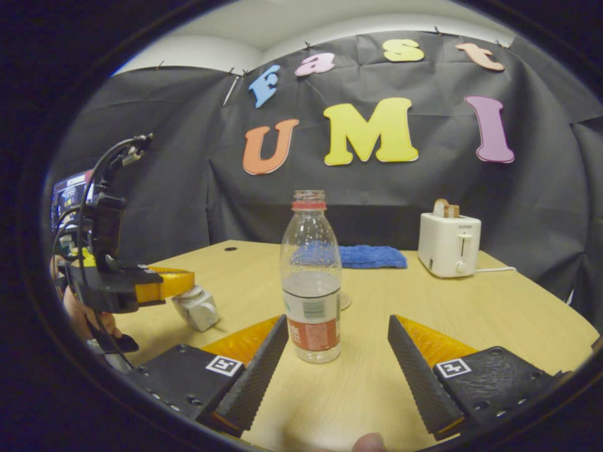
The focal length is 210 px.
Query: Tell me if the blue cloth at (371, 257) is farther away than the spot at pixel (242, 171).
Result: nope
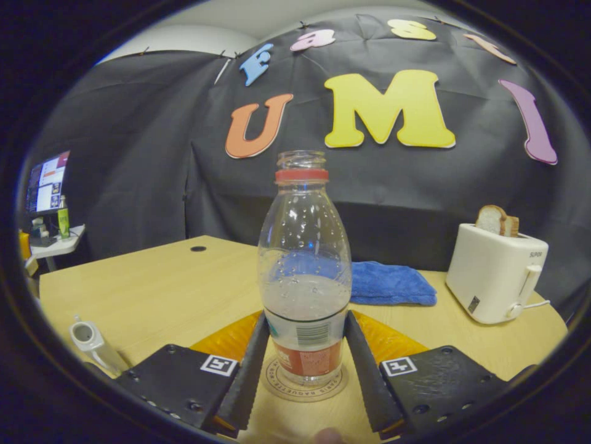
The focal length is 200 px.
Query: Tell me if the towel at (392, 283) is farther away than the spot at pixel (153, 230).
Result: nope
